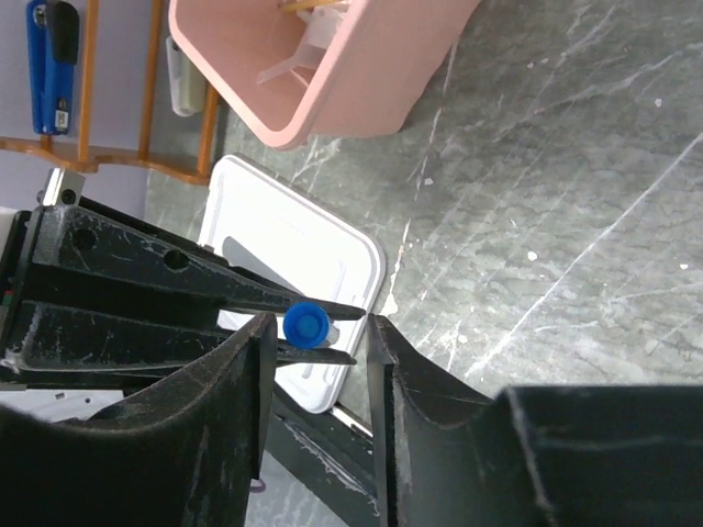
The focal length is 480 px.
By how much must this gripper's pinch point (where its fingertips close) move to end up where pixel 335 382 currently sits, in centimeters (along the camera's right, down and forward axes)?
(-0.8, 10.9, 35.8)

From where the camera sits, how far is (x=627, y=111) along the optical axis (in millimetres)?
324

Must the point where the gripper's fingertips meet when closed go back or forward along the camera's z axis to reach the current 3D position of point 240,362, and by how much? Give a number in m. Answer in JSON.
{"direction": "back", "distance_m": 0.044}

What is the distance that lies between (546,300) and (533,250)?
39 millimetres

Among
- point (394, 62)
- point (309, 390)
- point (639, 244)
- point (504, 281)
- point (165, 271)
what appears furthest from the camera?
point (309, 390)

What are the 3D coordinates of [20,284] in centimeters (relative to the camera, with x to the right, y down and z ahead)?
(-11.0, 0.7, 15.4)

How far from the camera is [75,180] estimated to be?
17.2 cm

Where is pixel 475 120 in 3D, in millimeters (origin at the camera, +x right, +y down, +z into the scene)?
(102, -118, 395)

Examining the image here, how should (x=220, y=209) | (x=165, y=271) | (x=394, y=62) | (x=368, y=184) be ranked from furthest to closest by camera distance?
(x=220, y=209)
(x=368, y=184)
(x=394, y=62)
(x=165, y=271)

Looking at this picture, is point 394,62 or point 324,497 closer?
point 394,62

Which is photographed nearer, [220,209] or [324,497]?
[324,497]

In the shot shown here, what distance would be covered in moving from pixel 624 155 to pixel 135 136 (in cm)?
64.8

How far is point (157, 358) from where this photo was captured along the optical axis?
6.80 inches

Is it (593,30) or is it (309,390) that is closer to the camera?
(593,30)

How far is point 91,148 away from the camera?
648 mm

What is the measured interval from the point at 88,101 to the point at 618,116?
0.52 meters

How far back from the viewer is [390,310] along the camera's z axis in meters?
0.47

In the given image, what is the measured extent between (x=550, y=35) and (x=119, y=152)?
0.58 meters

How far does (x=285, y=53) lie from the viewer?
47.2 centimetres

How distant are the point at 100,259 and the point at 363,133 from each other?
27.9 cm

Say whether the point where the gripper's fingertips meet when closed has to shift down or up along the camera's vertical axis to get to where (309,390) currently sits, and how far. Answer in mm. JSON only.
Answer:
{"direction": "down", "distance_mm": 124}

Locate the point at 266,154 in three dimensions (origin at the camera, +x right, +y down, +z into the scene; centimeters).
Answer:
(-10.3, -13.1, 56.8)

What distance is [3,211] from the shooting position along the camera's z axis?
0.525ft

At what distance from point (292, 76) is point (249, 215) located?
19.4 centimetres

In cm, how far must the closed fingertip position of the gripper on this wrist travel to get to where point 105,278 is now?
8.1

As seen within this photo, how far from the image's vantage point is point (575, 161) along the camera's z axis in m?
0.35

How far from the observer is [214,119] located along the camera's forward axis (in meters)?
0.61
